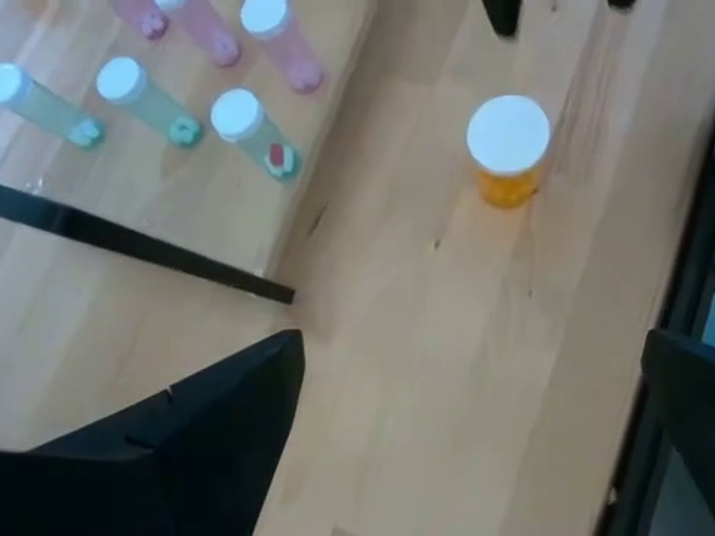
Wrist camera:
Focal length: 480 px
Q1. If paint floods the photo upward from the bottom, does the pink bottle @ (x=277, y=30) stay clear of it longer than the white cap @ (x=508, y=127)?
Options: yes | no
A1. yes

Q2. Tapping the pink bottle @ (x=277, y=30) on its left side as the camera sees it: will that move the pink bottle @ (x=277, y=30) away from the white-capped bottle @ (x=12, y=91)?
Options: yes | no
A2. yes

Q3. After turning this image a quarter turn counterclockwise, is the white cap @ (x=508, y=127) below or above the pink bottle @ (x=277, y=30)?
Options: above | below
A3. above

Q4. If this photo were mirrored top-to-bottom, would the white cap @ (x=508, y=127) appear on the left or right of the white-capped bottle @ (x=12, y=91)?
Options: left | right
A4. right

